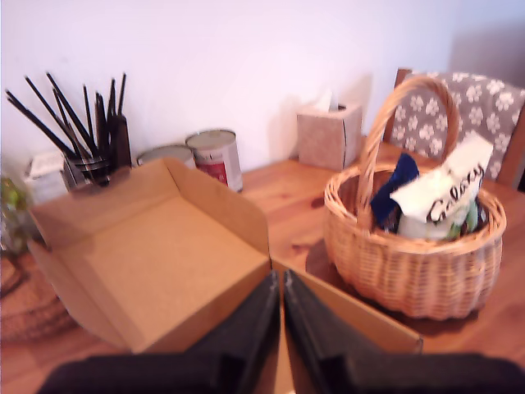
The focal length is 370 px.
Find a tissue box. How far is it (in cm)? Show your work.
Pixel: (329, 135)
Edges: (297, 138), (359, 136)
Apparent size = √((359 - 297)² + (138 - 136)²) = 62 px
True size ≈ 13.4 cm
Distance = focal length × true size / apparent size = 370 × 13.4 / 62 = 80.0 cm
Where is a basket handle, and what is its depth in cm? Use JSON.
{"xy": [369, 153], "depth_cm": 39.7}
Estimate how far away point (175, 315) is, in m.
0.40
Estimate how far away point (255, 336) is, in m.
0.09
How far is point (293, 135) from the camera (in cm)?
88.2
